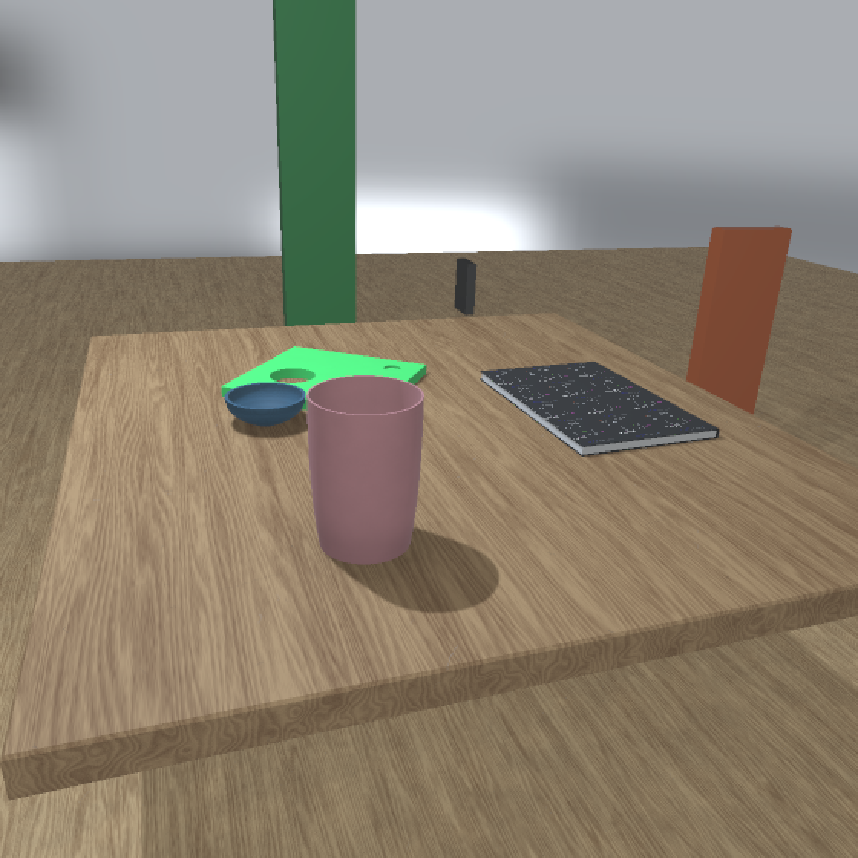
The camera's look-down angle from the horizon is 22°.
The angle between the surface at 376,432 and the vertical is 0°.
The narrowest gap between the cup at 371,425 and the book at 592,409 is 22 centimetres.
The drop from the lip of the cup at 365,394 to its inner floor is 12 centimetres.
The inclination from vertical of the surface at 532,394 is 90°.
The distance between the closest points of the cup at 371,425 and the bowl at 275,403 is 18 centimetres.
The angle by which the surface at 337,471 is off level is 89°.
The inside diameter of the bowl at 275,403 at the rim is 8 centimetres.
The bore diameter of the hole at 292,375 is 5 centimetres.
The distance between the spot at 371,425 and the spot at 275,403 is 34 centimetres.
